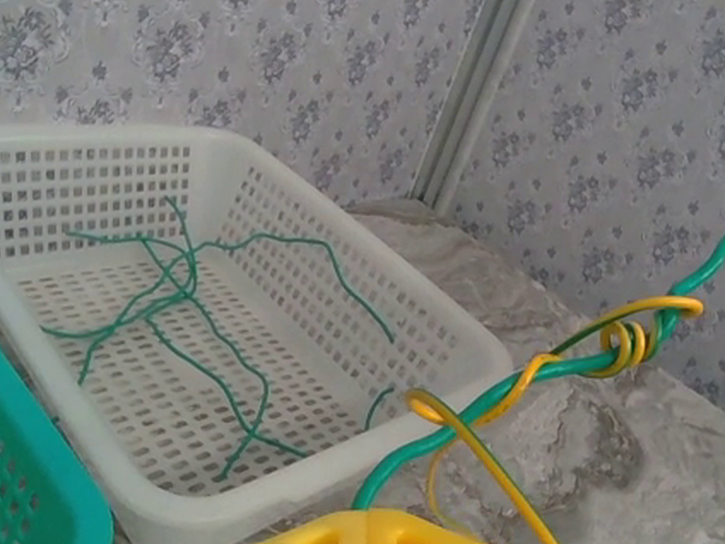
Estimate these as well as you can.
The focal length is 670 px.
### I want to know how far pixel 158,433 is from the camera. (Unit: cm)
41.3 centimeters, roughly.

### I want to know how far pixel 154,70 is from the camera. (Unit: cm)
Approximately 54.1 centimeters.

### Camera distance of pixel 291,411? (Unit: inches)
Pixel 291,411 sits about 18.3 inches away.

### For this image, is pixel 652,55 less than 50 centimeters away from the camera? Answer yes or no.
No

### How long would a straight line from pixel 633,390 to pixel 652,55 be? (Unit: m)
Around 0.356 meters, point to point.

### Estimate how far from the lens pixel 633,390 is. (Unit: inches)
Maybe 25.4 inches.

